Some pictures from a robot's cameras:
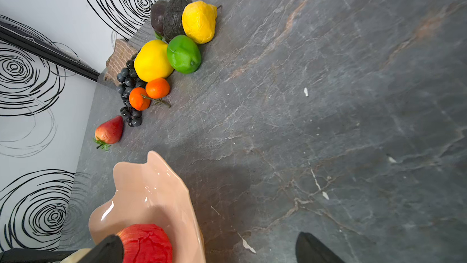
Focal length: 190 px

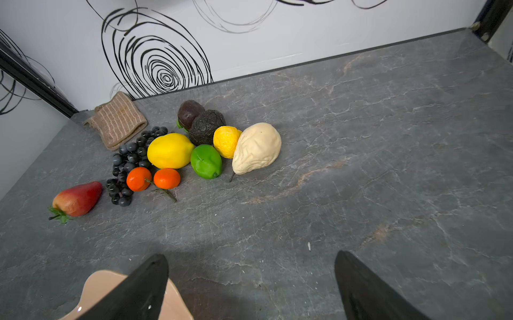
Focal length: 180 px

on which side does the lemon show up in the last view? left
